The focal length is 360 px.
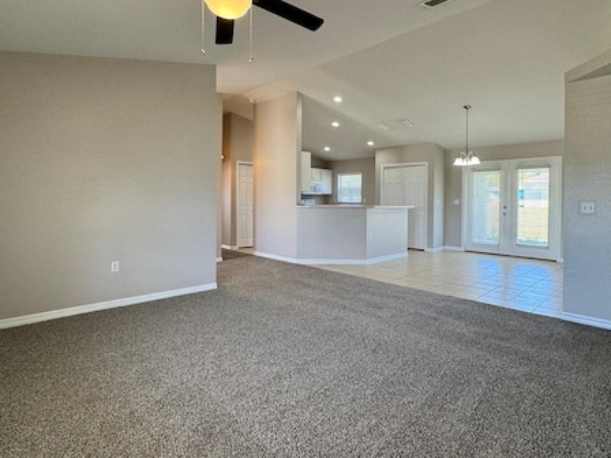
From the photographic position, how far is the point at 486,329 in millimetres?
3436

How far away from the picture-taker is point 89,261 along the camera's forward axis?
4027 millimetres

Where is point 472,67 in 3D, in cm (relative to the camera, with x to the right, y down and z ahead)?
(230, -223, 474)

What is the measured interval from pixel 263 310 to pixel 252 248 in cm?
460

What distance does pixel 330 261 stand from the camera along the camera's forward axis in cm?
699

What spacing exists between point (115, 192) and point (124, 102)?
1.02 m

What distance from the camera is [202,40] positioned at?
3.63 meters

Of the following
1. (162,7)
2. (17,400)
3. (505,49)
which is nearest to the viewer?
(17,400)

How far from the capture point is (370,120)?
747 centimetres

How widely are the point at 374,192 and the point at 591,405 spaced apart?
8.07m

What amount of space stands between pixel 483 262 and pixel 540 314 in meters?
3.40

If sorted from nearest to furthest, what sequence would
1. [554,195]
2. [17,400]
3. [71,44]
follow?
[17,400], [71,44], [554,195]

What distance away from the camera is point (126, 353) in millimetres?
2976

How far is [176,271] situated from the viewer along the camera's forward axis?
4607 millimetres

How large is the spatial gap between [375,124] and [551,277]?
4.32 meters

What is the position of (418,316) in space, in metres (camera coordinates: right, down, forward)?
(1.18, 0.89, 3.81)

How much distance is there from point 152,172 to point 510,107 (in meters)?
5.59

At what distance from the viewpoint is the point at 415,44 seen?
14.6 ft

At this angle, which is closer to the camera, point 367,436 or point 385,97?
point 367,436

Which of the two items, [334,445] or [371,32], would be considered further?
[371,32]

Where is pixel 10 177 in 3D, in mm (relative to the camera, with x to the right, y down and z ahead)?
(-2851, -514, 3559)

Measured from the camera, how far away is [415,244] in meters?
8.76
